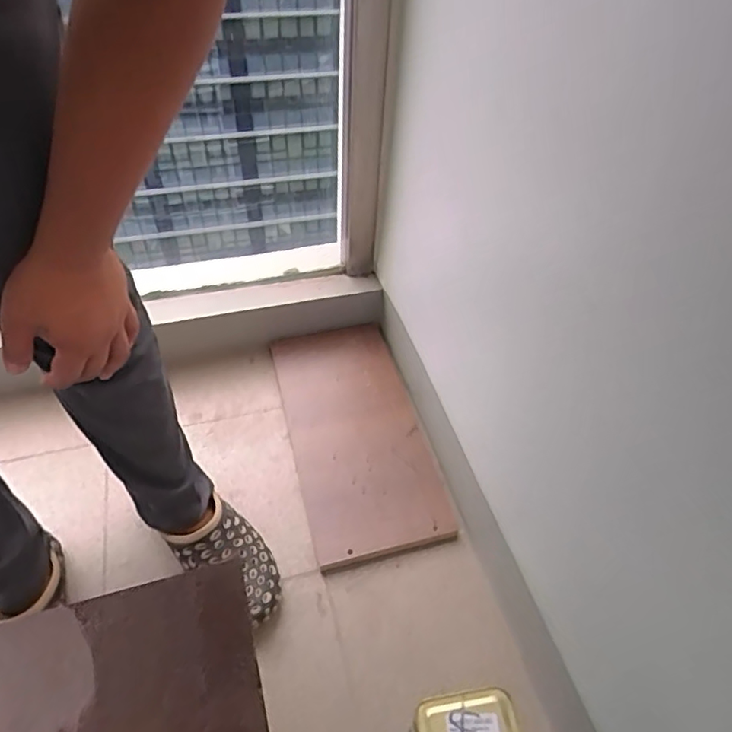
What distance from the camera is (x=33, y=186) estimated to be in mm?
419

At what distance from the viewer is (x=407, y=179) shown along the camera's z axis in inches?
33.11

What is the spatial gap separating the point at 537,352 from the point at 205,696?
416mm

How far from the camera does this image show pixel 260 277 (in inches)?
41.49

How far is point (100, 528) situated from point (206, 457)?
184mm

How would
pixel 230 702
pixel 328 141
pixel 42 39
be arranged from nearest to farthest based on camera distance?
pixel 230 702 < pixel 42 39 < pixel 328 141

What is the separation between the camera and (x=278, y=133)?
5.407ft

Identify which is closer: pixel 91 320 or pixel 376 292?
pixel 91 320

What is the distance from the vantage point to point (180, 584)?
0.415 m

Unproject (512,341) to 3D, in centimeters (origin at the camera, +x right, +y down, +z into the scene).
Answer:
(16.3, -2.8, 61.9)

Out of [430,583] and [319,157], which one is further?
[319,157]

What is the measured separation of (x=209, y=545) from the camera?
0.756m

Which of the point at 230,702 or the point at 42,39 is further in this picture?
the point at 42,39

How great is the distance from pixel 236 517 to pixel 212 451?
0.160 metres

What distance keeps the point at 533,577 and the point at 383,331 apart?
1.767 feet

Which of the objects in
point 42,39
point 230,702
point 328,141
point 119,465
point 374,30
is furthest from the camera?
point 328,141

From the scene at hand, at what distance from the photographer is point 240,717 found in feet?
1.190

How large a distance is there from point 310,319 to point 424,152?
1.381ft

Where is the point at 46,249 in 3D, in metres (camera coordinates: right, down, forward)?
(-0.247, -0.090, 0.424)

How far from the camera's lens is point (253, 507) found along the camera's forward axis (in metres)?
0.863

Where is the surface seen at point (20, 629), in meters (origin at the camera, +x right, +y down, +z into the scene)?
(-0.240, 0.183, 0.389)

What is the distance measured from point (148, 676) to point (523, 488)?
0.433 metres

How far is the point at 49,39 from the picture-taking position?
0.416 meters
